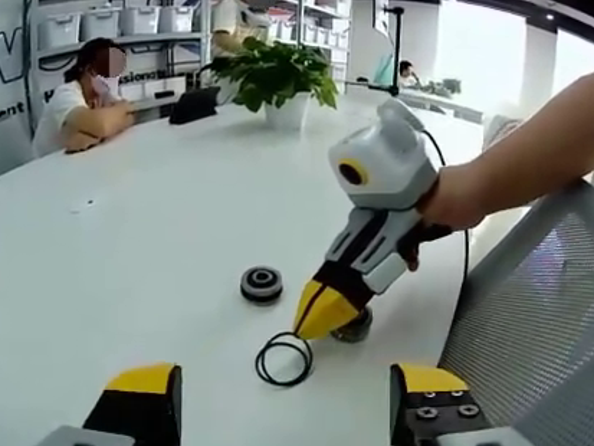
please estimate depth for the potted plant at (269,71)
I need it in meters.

0.812m

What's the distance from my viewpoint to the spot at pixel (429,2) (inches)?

157.7in

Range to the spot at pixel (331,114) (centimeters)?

123.5cm

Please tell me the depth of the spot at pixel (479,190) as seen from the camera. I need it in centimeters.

23.3cm

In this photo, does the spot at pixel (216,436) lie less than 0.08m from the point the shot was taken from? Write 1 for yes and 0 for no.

0

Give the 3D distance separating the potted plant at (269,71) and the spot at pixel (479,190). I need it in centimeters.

75.2cm

